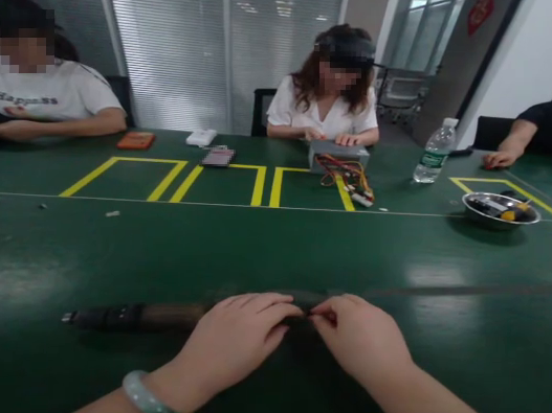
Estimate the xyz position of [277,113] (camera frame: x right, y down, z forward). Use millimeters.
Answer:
(13, -465, 1227)

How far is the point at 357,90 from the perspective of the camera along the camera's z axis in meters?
1.116

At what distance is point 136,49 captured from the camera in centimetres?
272.4

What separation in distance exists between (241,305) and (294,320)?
0.261 feet

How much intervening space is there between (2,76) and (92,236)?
985 millimetres

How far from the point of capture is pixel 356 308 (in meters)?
0.347

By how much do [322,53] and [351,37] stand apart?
0.113 meters

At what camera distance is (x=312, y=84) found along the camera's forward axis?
1.109 m

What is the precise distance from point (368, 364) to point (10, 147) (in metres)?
1.153

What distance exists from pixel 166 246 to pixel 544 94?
9.501ft

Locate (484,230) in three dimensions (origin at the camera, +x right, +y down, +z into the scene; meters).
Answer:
(0.465, 0.070, 0.677)

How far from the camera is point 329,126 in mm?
1220

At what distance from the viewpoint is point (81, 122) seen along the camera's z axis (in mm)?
1120

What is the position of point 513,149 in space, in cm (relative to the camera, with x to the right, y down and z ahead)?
(82.6, -26.4, 105.6)

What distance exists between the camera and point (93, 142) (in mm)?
1144

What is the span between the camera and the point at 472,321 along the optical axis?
440mm

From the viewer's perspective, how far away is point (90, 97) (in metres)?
1.136
